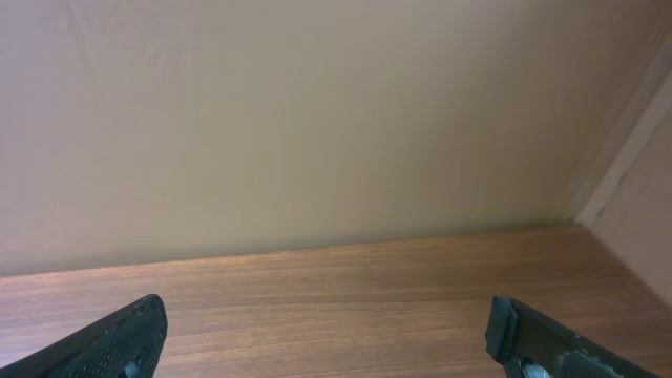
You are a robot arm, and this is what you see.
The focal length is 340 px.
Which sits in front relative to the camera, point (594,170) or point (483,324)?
Point (483,324)

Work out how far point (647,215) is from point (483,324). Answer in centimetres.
About 32.0 cm

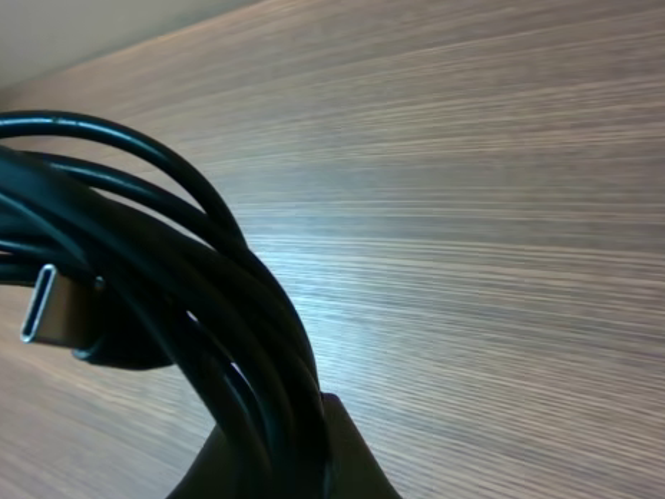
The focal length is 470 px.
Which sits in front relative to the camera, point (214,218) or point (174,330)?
Point (174,330)

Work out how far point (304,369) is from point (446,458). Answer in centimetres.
About 17.2 cm

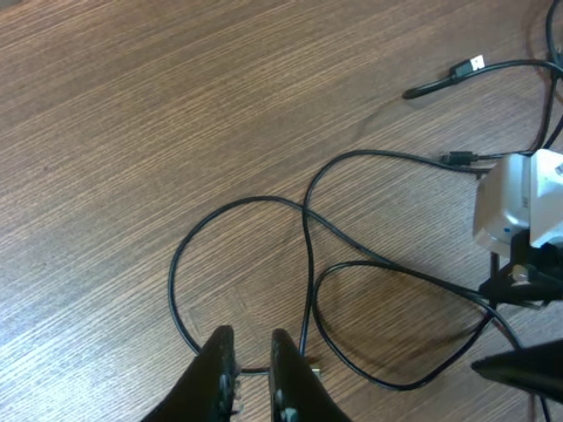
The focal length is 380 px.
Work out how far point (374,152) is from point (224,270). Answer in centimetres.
About 14.6 cm

